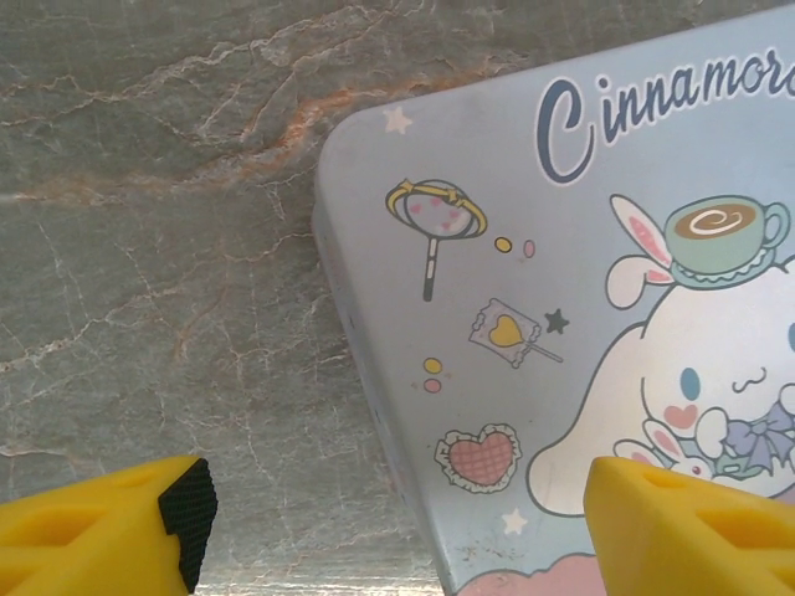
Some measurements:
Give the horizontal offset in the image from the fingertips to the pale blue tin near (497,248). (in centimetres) 2.1 centimetres right
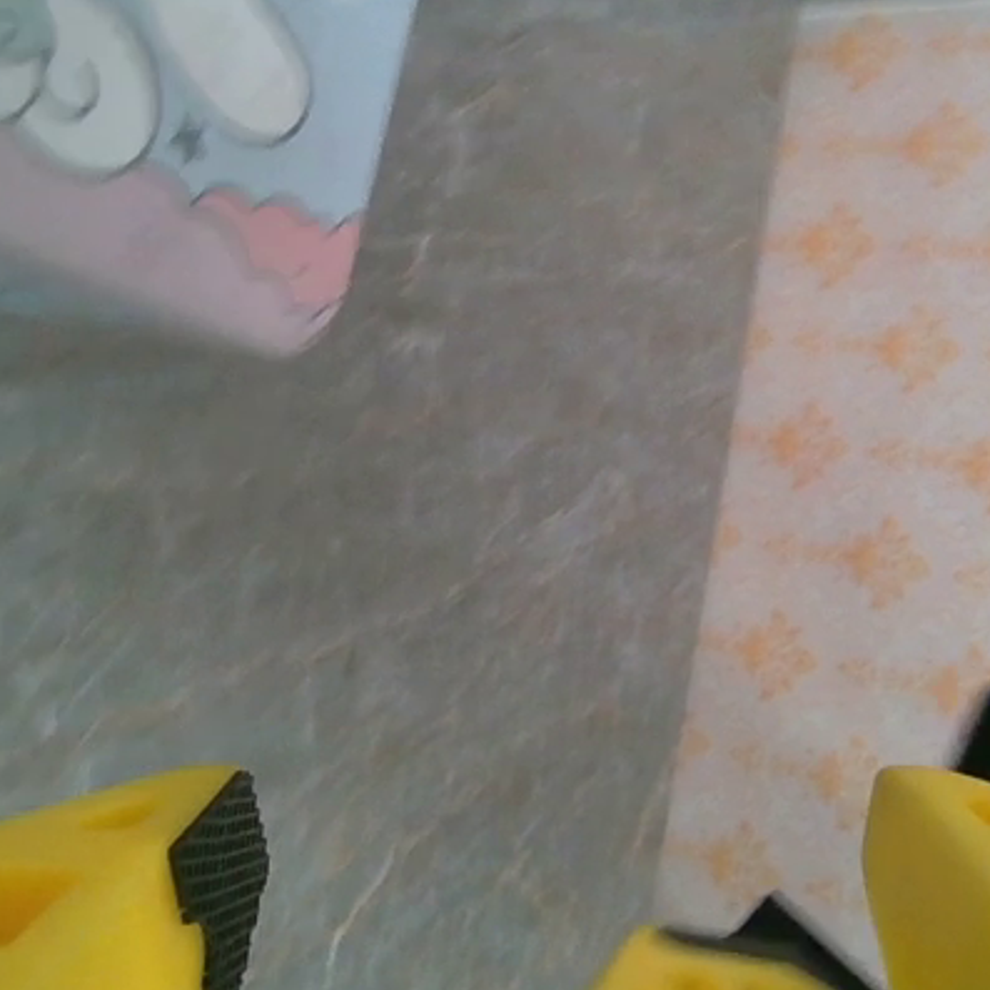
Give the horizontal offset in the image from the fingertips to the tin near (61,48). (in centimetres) 5.8 centimetres left
